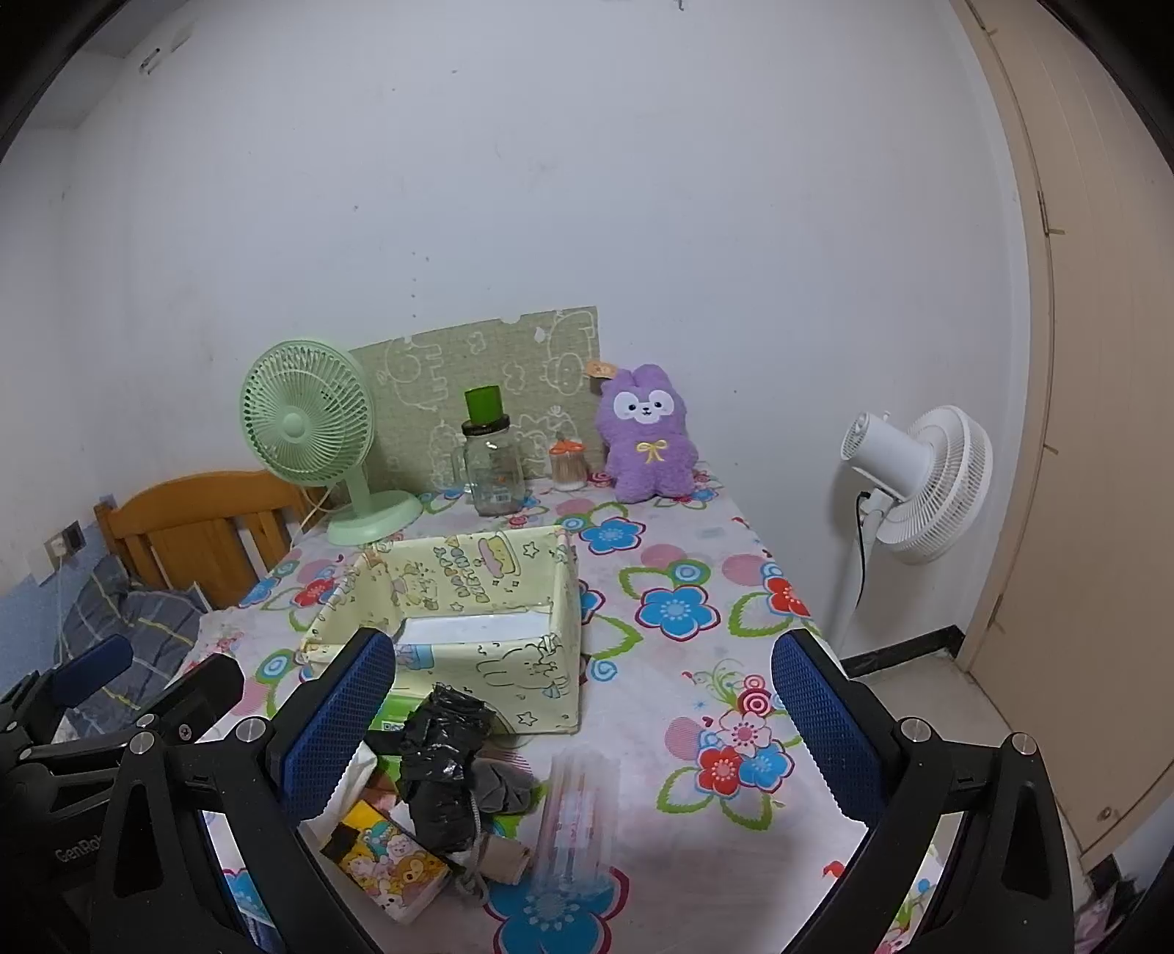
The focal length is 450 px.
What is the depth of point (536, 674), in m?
0.27
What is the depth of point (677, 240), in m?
0.63
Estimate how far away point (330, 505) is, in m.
0.79
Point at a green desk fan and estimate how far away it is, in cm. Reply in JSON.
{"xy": [307, 415], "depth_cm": 50.3}
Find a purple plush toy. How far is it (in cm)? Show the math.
Pixel: (642, 409)
Edges: (606, 442), (684, 425)
Apparent span = √((684 − 606)² + (442 − 425)²) = 80 px
Physical span ≈ 11.7 cm
Distance from the camera = focal length × physical span / apparent span = 450 × 11.7 / 80 = 65.8 cm
